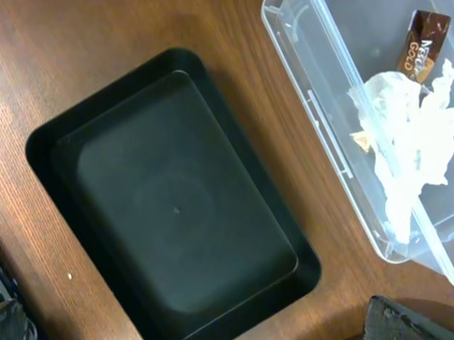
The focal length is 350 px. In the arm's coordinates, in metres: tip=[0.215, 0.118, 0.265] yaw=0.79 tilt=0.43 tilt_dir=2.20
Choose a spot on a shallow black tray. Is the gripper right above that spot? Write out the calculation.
Shallow black tray: pixel (175, 204)
Spot straight below the gripper: (179, 218)
Offset right in the picture ≈ -0.005 m
Offset up in the picture ≈ 0.013 m
Picture right, in the arm's axes = (cos(yaw), sin(yaw)) = (cos(0.79), sin(0.79)) = (0.704, 0.710)
Picture up, in the arm's axes = (-sin(yaw), cos(yaw)) = (-0.710, 0.704)
Move = offset right × picture right + offset up × picture up = -0.005 × (0.704, 0.710) + 0.013 × (-0.710, 0.704) = (-0.013, 0.006) m
Target = tip + move = (0.215, 0.118) + (-0.013, 0.006) = (0.202, 0.124) m
Length of the move = √((-0.013)² + 0.006²) = 0.014 m
Lined up (within 0.02 m)? 0.014 < 0.02, so yes
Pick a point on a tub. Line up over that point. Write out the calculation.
Tub: pixel (326, 118)
Spot straight below the gripper: (179, 218)
Offset right in the picture ≈ 0.153 m
Offset up in the picture ≈ 0.107 m
Picture right, in the arm's axes = (cos(yaw), sin(yaw)) = (cos(0.79), sin(0.79)) = (0.704, 0.710)
Picture up, in the arm's axes = (-sin(yaw), cos(yaw)) = (-0.710, 0.704)
Move = offset right × picture right + offset up × picture up = 0.153 × (0.704, 0.710) + 0.107 × (-0.710, 0.704) = (0.032, 0.184) m
Target = tip + move = (0.215, 0.118) + (0.032, 0.184) = (0.247, 0.302) m
Length of the move = √(0.032² + 0.184²) = 0.187 m
Lined up before moving (within 0.02 m)? 0.187 ≥ 0.02, so no
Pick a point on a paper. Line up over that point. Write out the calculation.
Paper: pixel (408, 128)
Spot straight below the gripper: (179, 218)
Offset right in the picture ≈ 0.218 m
Offset up in the picture ≈ 0.092 m
Picture right, in the arm's axes = (cos(yaw), sin(yaw)) = (cos(0.79), sin(0.79)) = (0.704, 0.710)
Picture up, in the arm's axes = (-sin(yaw), cos(yaw)) = (-0.710, 0.704)
Move = offset right × picture right + offset up × picture up = 0.218 × (0.704, 0.710) + 0.092 × (-0.710, 0.704) = (0.088, 0.220) m
Target = tip + move = (0.215, 0.118) + (0.088, 0.220) = (0.303, 0.338) m
Length of the move = √(0.088² + 0.220²) = 0.237 m
Lined up before moving (within 0.02 m)? 0.237 ≥ 0.02, so no
